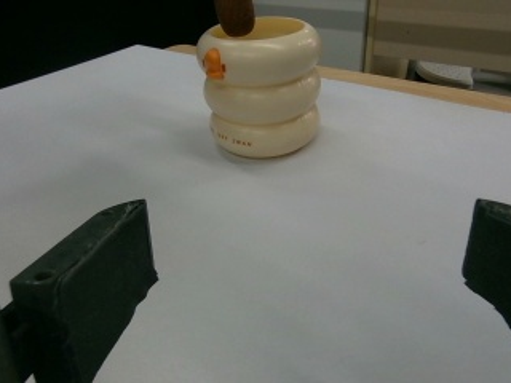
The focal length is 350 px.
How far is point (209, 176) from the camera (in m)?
0.293
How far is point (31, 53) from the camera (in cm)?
78.8
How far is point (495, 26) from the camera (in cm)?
117.1
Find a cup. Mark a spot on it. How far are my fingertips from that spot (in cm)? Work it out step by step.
Where the fingertips would meet: pixel (304, 211), depth ≈ 11.2 cm
Cup: pixel (257, 66), depth ≈ 25.3 cm
Ahead = object depth - fingertip depth = 25.3 - 11.2 = 14.1 cm
Right of the fingertips ≈ -2.3 cm
Down from the fingertips ≈ -9.8 cm
Distance = √(ahead² + right² + down²) = √(14.1² + (-2.3)² + (-9.8)²) = 17.3 cm
